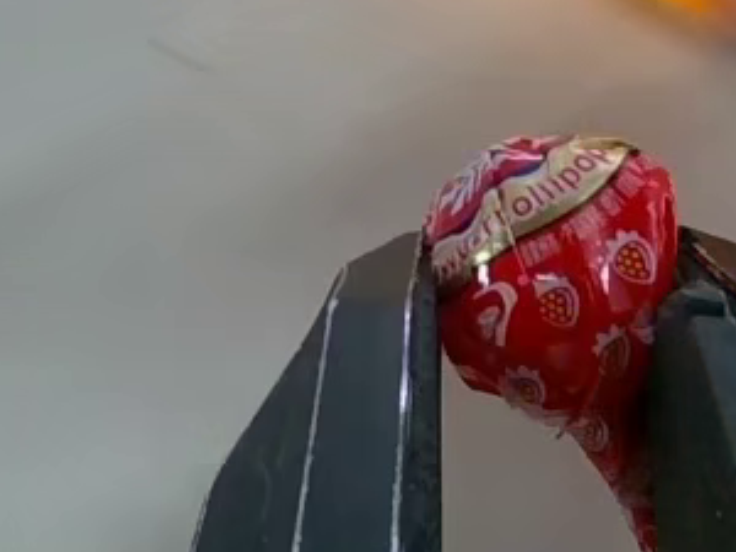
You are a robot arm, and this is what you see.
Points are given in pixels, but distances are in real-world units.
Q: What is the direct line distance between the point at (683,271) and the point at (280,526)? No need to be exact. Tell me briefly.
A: Close to 4 centimeters.
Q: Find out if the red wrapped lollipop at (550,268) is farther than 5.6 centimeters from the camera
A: Yes
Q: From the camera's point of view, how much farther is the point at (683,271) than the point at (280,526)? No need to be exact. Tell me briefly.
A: Just about 2 centimeters.
